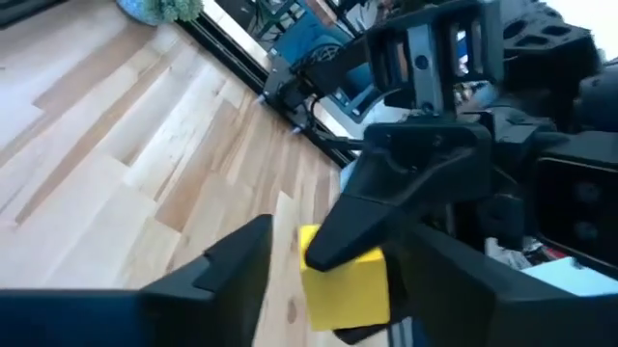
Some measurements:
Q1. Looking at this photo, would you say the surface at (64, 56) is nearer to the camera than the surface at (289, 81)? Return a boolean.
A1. true

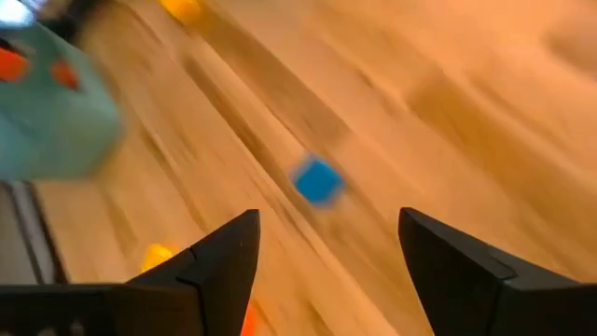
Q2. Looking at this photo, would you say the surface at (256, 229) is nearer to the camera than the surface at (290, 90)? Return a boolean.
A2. true

